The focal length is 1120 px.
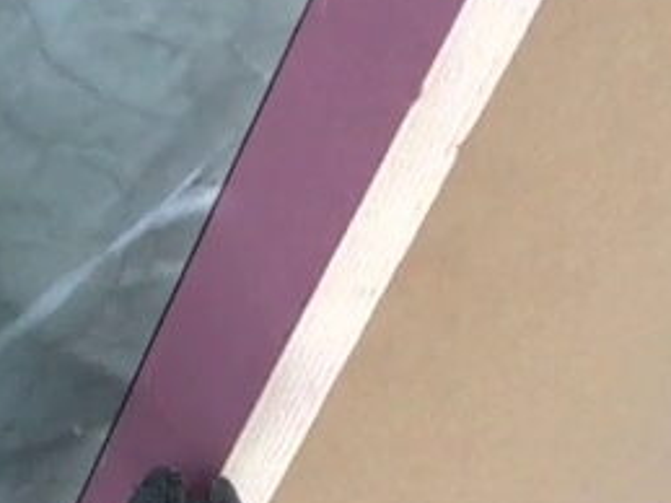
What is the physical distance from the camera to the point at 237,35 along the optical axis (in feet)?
0.441

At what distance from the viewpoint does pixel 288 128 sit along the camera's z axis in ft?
0.468

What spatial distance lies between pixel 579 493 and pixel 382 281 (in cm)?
18.5

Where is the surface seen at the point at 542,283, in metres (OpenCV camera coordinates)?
(0.039, 0.007, 0.218)

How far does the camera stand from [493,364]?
8.72 inches

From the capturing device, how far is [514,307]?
214 mm

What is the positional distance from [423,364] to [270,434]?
5.5cm

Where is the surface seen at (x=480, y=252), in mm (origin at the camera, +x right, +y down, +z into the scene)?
(24, 1, 192)

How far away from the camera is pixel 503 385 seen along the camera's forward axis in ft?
0.758

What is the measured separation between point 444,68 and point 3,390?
6.7cm

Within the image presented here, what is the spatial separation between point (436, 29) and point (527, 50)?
3.7 centimetres

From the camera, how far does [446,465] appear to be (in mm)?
233

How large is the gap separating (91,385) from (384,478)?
84 millimetres

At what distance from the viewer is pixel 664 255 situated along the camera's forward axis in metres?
0.253

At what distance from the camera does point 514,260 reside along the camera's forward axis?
20.2cm

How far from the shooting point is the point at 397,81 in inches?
5.36

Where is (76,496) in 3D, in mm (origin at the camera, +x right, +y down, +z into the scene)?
(-39, 36, 161)
